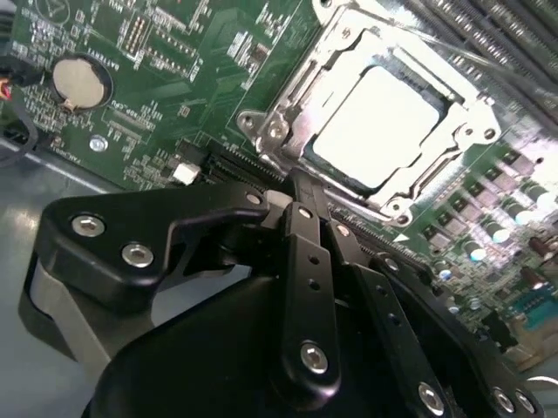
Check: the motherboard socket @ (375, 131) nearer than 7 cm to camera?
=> Nope.
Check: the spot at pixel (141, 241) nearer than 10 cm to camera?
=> Yep.
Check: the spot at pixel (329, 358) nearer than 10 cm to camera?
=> Yep.
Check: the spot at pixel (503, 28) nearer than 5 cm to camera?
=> Nope.
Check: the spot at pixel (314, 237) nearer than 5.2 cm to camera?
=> Nope.
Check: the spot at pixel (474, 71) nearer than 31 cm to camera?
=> Yep.
